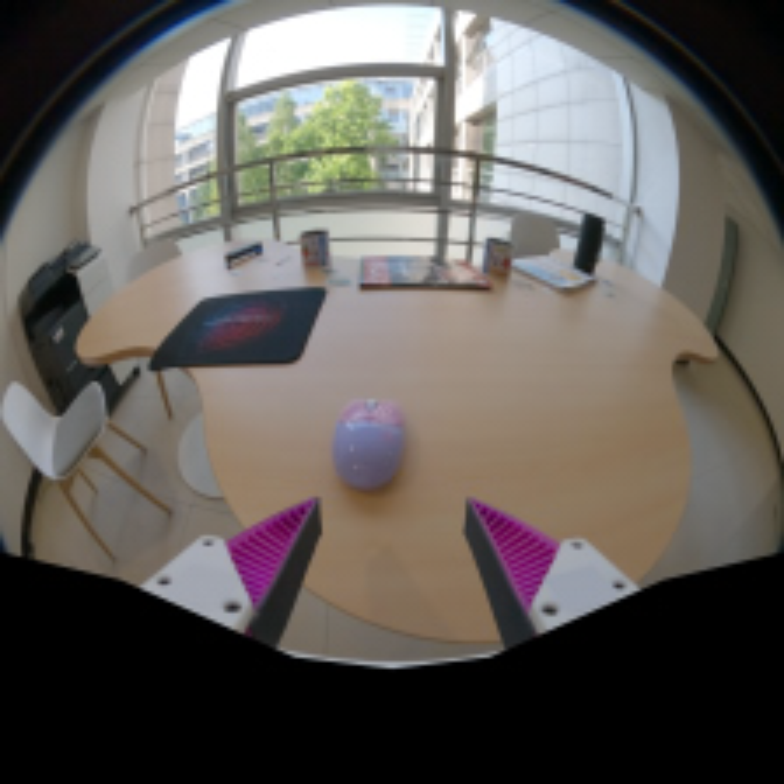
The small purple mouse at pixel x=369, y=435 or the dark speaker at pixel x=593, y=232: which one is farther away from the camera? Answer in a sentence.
Of the small purple mouse at pixel x=369, y=435 and the dark speaker at pixel x=593, y=232, the one sitting further away is the dark speaker.

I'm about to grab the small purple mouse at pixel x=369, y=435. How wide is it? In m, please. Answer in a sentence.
The span of the small purple mouse at pixel x=369, y=435 from edge to edge is 0.057 meters.

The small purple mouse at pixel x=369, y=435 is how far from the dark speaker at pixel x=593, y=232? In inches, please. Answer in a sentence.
Going straight from the dark speaker at pixel x=593, y=232 to the small purple mouse at pixel x=369, y=435 covers 37.5 inches.

